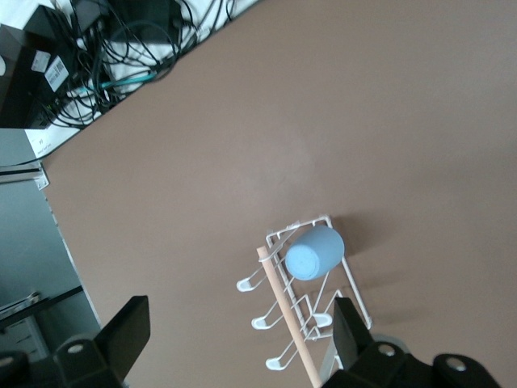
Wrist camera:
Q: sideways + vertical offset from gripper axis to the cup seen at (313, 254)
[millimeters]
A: The gripper should go 84 mm right and 42 mm down.
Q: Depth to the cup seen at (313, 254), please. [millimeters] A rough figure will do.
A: Its depth is about 443 mm.
